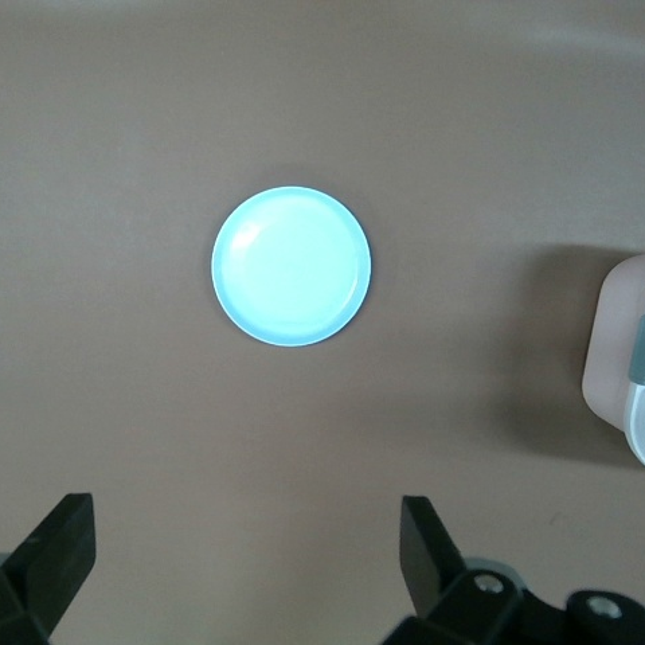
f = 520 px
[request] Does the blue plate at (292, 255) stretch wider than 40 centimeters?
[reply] no
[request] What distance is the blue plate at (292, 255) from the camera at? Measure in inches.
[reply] 24.3 inches
